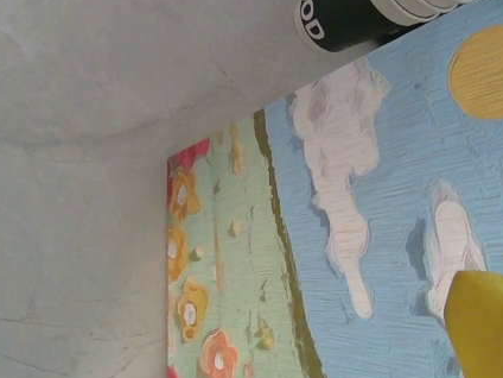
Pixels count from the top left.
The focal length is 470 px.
(1) What's the left-right, up-down, front-back correction to get the jaws on the sun?
Solution: Right by 9.2cm / up by 2.2cm / forward by 7.0cm.
